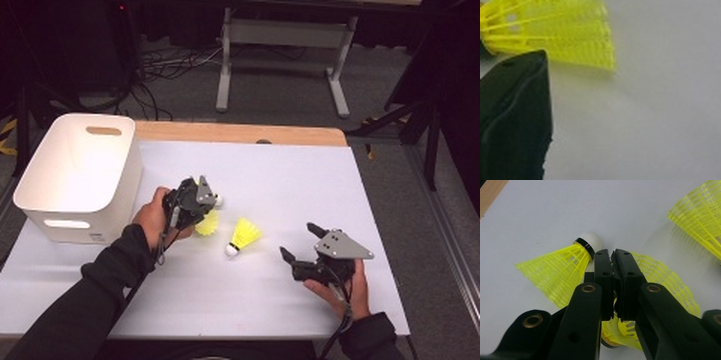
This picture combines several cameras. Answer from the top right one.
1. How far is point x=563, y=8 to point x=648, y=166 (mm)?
roughly 75 mm
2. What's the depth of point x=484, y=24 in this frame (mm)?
Somewhere near 186 mm.
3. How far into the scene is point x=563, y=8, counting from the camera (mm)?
It's about 170 mm away.
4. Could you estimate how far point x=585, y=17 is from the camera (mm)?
I'd say 168 mm.
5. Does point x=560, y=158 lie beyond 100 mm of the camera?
Yes.
